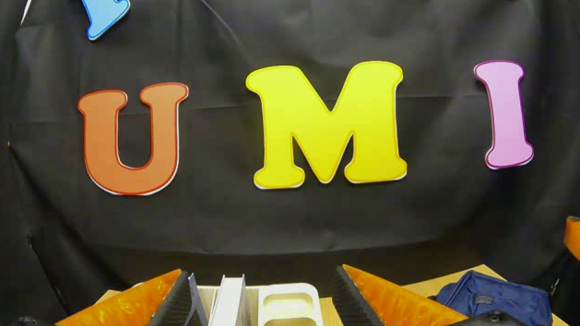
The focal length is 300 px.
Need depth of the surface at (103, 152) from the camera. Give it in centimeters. 54.6 cm
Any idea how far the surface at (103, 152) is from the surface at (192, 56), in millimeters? 308 mm
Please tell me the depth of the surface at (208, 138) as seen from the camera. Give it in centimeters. 57.1 cm
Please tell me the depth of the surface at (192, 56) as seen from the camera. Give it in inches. 21.5 in
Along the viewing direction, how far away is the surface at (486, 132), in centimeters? 60.8 cm
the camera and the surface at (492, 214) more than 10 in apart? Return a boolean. true
